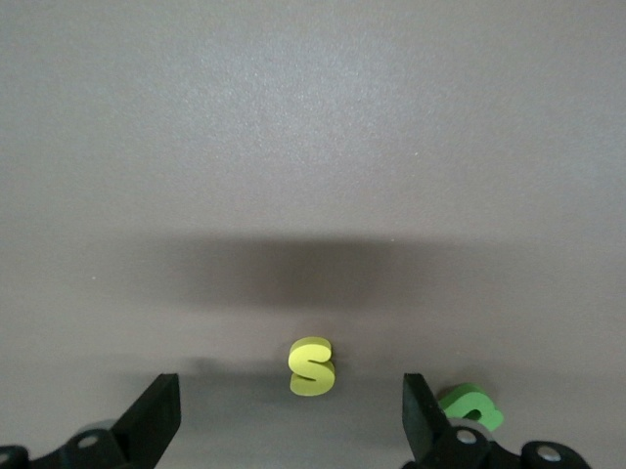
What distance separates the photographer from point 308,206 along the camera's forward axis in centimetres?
16.1

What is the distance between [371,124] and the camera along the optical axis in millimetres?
156

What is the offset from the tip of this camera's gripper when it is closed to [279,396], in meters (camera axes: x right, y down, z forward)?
(-0.007, 0.010, 0.009)

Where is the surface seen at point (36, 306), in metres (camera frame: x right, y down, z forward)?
(-0.123, 0.030, 0.165)

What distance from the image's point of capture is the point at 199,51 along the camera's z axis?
151 millimetres

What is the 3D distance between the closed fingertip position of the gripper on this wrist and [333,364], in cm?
2.0

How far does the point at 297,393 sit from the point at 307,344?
0.075ft

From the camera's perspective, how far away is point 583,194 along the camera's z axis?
162 mm

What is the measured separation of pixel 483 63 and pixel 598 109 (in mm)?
53

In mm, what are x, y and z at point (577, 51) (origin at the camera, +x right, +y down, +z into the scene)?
(107, -77, 154)

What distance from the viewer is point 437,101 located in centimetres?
15.6

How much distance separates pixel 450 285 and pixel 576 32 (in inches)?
4.54

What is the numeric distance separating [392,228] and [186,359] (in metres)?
0.109

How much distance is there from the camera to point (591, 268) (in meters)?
0.167

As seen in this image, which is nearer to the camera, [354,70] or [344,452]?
[354,70]

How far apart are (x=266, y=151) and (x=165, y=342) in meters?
0.095

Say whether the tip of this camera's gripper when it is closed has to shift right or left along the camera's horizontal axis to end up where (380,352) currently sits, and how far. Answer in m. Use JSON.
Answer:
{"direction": "right", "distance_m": 0.040}

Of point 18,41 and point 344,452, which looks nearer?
point 18,41

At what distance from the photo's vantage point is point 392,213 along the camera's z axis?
0.531 ft

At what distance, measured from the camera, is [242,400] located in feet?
0.569

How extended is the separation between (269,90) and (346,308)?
0.098 meters

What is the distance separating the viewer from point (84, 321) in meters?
0.166

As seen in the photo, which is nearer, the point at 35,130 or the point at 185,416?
the point at 35,130

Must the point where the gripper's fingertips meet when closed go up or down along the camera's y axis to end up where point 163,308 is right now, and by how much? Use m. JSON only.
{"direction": "up", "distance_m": 0.032}

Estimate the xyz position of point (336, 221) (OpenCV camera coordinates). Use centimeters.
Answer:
(0.9, -0.7, 16.2)
